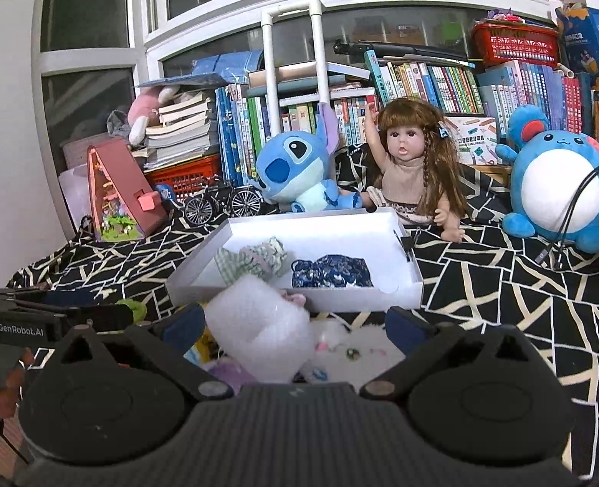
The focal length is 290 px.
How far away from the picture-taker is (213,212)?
628 mm

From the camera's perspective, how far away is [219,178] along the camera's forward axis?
626 mm

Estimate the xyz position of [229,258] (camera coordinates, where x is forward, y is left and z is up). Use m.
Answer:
(0.324, 0.081, -0.018)

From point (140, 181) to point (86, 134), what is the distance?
297 mm

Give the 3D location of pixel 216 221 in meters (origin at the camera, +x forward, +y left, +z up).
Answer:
(0.626, 0.186, 0.049)

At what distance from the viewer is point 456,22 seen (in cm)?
54.5

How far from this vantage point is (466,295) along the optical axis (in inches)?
11.31

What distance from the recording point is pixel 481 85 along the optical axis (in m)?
0.482

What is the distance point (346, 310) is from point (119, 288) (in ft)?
1.170

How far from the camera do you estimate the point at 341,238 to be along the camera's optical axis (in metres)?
0.450

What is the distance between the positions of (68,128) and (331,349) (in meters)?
0.870

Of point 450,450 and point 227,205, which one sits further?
point 227,205

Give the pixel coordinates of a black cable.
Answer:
(575,196)

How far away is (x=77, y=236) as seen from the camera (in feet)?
1.914

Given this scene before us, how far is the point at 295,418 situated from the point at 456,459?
0.034m

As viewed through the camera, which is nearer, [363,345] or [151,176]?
[363,345]

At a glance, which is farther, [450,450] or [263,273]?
[263,273]

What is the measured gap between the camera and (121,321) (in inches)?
6.99
